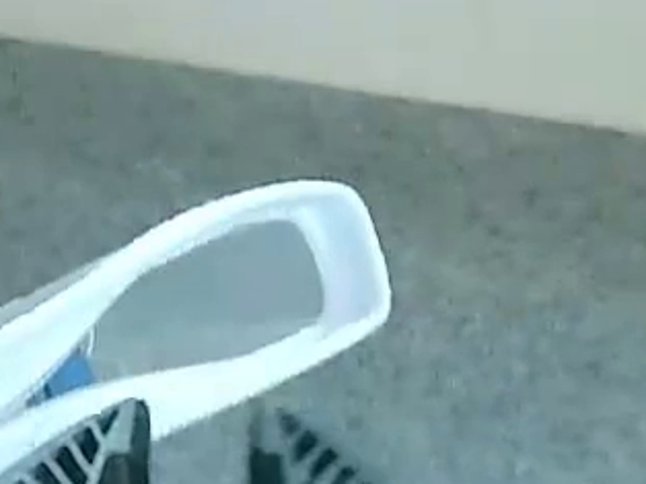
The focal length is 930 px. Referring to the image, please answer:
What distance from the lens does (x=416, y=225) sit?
0.426 meters

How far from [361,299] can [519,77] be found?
0.341 meters

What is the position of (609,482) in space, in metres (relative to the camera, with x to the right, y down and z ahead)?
(0.098, 0.083, 0.330)

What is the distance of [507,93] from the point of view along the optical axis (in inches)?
19.67

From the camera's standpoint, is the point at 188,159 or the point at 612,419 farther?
the point at 188,159

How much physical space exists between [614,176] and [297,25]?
0.578ft

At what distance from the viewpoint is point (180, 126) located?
464 mm

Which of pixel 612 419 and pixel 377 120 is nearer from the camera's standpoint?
pixel 612 419

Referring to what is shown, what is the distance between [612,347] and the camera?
381 millimetres

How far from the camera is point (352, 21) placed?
1.594ft

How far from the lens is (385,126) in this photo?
0.484m

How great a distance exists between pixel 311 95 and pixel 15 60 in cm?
16.4

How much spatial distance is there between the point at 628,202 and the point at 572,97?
0.071 m

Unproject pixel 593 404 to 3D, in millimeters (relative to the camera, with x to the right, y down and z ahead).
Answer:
(99, 60, 356)

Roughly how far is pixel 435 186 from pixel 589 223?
0.071 m

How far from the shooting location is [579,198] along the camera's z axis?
1.492 feet

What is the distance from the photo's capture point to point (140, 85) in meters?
0.490

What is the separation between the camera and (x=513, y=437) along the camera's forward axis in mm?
339

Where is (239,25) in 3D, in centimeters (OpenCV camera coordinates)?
(-4.5, -11.6, 49.5)

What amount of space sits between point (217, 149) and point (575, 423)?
0.686 ft
